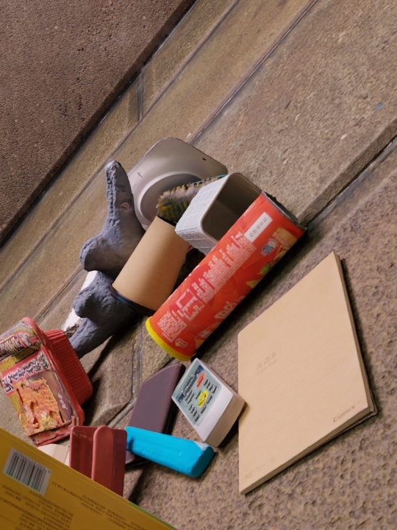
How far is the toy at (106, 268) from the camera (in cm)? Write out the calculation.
Edge pixels: (113, 160), (98, 346)
Actual size across the view ≈ 28.9 cm
Apparent size = sqrt((113 - 98)^2 + (346 - 160)^2) = 187 px
Focal length ≈ 670 px
Distance = focal length * actual size / apparent size = 670 * 28.9 / 187 = 103.5 cm
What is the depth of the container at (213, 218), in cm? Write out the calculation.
Edge pixels: (244, 175), (186, 242)
Actual size across the view ≈ 11.5 cm
Apparent size = sqrt((244 - 186)^2 + (242 - 175)^2) = 89 px
Distance = focal length * actual size / apparent size = 670 * 11.5 / 89 = 86.6 cm
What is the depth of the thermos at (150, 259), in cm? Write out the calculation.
Edge pixels: (174, 226), (125, 301)
Actual size across the view ≈ 12.8 cm
Apparent size = sqrt((174 - 125)^2 + (301 - 226)^2) = 90 px
Distance = focal length * actual size / apparent size = 670 * 12.8 / 90 = 95.3 cm
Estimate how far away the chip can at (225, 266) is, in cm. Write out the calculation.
Edge pixels: (285, 209), (162, 348)
Actual size across the view ≈ 21.9 cm
Apparent size = sqrt((285 - 162)^2 + (348 - 209)^2) = 186 px
Distance = focal length * actual size / apparent size = 670 * 21.9 / 186 = 78.9 cm
